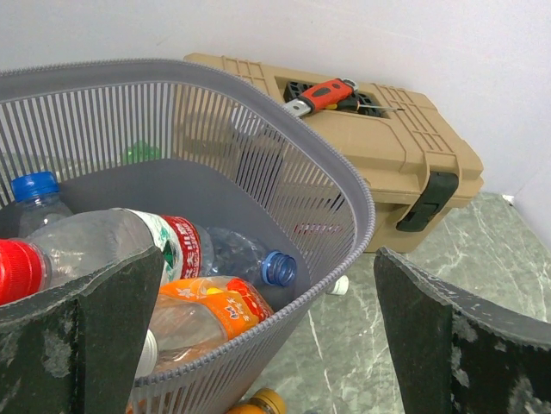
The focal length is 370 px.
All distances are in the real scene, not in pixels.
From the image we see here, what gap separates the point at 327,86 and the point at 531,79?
1.505ft

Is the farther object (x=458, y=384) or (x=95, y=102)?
(x=95, y=102)

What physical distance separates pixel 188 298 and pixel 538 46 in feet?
2.468

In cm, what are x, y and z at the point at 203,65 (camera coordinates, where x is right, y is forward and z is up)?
(-6.4, 33.1, 12.5)

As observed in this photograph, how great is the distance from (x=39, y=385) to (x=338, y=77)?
628 millimetres

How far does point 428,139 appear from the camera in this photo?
1.743ft

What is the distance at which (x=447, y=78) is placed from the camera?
664 mm

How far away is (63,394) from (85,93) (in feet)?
0.881

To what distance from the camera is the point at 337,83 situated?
0.530m

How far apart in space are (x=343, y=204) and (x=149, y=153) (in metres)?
0.199

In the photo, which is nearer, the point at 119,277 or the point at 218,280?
the point at 119,277

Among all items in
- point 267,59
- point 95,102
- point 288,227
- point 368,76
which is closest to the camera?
point 95,102

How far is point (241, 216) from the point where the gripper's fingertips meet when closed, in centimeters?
23.7

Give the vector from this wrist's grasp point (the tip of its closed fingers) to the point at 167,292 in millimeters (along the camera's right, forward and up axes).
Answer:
(-61, 74, -33)

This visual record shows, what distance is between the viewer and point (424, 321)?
96mm

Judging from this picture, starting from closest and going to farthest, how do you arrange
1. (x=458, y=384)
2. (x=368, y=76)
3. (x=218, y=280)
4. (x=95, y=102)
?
(x=458, y=384) → (x=218, y=280) → (x=95, y=102) → (x=368, y=76)

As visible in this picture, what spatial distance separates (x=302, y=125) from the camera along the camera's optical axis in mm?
304

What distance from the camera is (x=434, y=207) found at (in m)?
0.526

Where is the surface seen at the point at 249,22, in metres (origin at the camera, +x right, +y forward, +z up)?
(-0.038, 0.543, 0.269)

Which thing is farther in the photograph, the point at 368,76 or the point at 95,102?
the point at 368,76

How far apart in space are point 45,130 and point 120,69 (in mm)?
76

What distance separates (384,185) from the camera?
485mm

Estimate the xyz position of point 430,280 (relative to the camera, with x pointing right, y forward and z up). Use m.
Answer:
(0.044, 0.104, -0.021)

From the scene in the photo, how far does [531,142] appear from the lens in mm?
812

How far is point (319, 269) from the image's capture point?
30.3cm

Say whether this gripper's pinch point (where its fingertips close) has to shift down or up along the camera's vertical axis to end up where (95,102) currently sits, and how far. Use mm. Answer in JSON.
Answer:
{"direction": "up", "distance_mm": 103}

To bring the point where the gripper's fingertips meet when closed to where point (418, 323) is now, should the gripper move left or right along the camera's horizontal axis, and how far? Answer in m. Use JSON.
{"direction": "right", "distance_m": 0.043}
